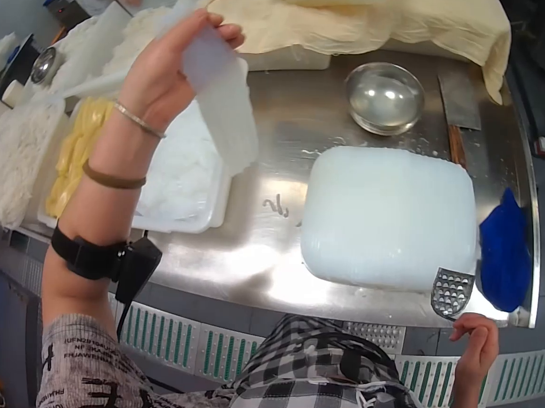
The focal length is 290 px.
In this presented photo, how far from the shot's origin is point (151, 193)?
59.4 cm

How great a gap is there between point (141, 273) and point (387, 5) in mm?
652

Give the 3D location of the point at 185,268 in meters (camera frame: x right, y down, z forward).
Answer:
(-0.188, 0.139, 0.600)

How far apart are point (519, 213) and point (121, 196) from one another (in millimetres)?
723

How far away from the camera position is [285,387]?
230 millimetres

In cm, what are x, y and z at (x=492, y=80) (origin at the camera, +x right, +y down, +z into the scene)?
(57.9, -33.1, 54.8)

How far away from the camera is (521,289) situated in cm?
41.8

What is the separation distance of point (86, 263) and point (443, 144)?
0.68 metres

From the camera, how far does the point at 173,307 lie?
1325mm

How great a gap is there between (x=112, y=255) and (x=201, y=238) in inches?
14.81

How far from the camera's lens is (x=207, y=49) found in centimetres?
24.3

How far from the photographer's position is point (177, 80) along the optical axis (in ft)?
0.76

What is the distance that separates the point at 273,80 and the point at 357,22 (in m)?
0.24

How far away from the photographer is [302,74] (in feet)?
2.25

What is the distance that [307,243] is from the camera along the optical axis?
500 millimetres

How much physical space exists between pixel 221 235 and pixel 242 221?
0.181 ft

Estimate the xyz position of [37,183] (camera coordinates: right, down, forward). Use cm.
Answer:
(-62.5, -5.7, 58.5)

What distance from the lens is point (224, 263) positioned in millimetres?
592
